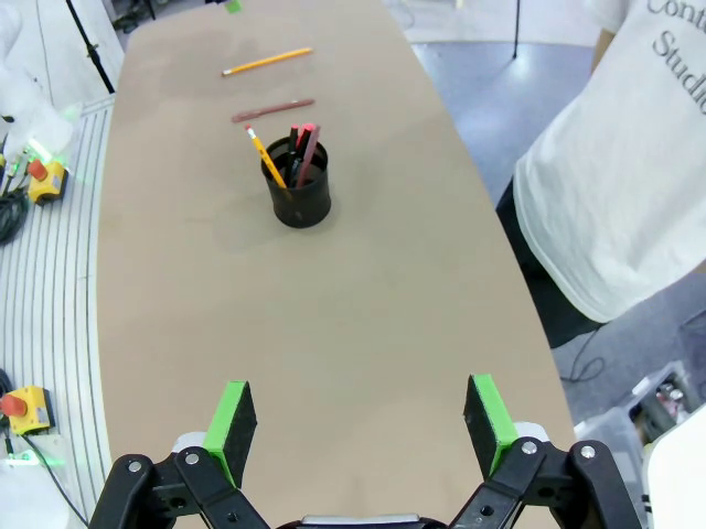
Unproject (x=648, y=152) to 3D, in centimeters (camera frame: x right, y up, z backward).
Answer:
(35.8, 14.7, -37.9)

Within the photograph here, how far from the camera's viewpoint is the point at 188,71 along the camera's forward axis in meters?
0.677

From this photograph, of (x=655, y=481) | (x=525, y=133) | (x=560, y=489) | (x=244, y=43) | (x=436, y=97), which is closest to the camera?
(x=560, y=489)

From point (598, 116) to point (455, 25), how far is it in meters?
2.238

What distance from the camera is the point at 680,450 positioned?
42.6 cm

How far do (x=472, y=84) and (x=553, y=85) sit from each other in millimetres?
548

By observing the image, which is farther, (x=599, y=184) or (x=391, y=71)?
(x=391, y=71)

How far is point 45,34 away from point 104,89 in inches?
20.55

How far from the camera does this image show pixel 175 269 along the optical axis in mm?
523

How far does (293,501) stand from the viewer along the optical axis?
41.6 cm

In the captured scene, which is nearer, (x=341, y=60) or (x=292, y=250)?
(x=292, y=250)

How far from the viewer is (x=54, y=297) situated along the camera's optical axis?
641mm

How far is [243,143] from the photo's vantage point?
60.4 centimetres

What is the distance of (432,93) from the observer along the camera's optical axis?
652 mm

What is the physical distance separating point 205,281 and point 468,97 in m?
1.877

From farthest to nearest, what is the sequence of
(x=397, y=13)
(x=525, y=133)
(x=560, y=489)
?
1. (x=397, y=13)
2. (x=525, y=133)
3. (x=560, y=489)

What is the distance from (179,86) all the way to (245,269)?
42.3cm

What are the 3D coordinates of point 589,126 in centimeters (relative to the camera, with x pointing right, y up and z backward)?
(32.7, 20.4, -46.2)

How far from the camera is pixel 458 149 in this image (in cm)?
60.5

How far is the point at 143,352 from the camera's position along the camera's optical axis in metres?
0.479

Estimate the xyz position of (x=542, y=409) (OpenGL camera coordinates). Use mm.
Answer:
(243, -176, -458)

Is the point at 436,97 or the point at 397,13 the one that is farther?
the point at 397,13

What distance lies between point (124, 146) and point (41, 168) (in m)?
0.271
